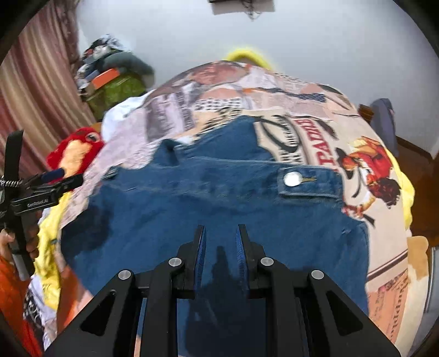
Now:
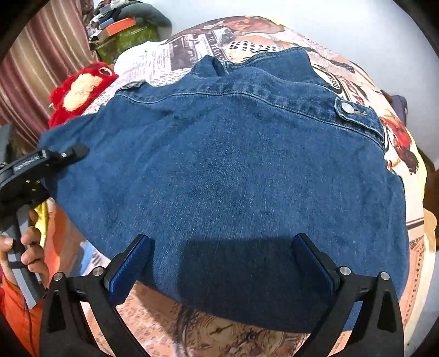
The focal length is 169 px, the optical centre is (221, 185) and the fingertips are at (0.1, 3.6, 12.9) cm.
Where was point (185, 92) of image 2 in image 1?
[144, 187]
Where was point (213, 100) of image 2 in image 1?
[163, 200]
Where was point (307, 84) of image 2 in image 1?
[247, 163]
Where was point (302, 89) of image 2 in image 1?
[242, 172]
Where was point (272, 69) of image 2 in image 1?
[217, 149]
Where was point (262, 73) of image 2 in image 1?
[203, 164]
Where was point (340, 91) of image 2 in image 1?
[296, 148]
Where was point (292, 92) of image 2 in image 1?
[233, 176]
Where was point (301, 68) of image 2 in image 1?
[243, 143]
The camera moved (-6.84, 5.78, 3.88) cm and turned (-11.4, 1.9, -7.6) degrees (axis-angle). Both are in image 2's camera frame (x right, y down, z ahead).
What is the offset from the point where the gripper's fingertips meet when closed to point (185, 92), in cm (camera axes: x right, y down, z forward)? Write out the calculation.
Match in image 1: (144, 187)
Lens distortion: too large to triangulate
Depth ~ 16.9 cm
Right of the camera ~ -4.1 cm
Down from the camera ~ -10.6 cm
From the fingertips = (right, down, depth) - fingertips = (-4.1, -10.6, 16.9) - (0.1, 3.6, 12.9) = (-4.2, -14.2, 4.0) cm
Between the fingers? no
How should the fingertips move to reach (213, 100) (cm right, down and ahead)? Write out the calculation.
Match in image 1: (163, 200)
Lens distortion: too large to triangulate
Depth ~ 15.7 cm
Right of the camera ~ -0.9 cm
Down from the camera ~ -8.7 cm
From the fingertips = (right, down, depth) - fingertips = (-0.9, -8.7, 15.7) - (0.1, 3.6, 12.9) = (-1.0, -12.3, 2.8) cm
Between the fingers? no
